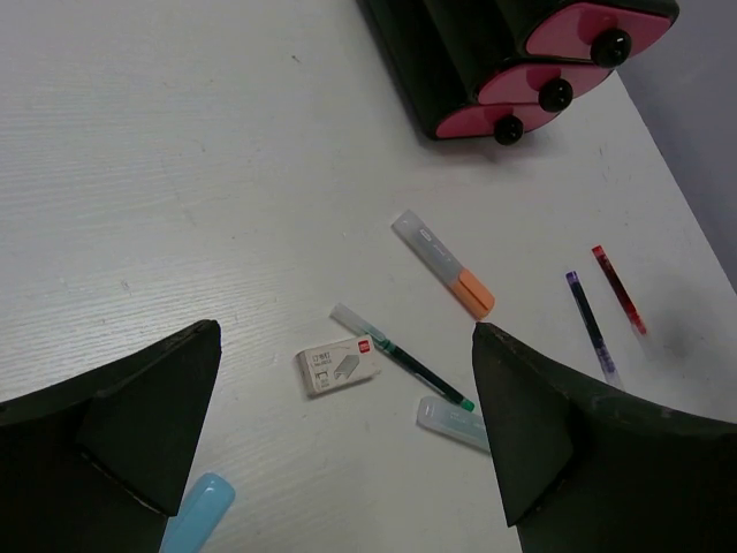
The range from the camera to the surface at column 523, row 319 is 43.7 centimetres.
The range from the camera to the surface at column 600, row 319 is 49.2 centimetres.
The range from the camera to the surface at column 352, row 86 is 43.5 centimetres.
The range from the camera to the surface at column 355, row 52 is 45.4 centimetres.
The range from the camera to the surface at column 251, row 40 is 39.7 centimetres.
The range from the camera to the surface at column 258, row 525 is 27.4 centimetres.
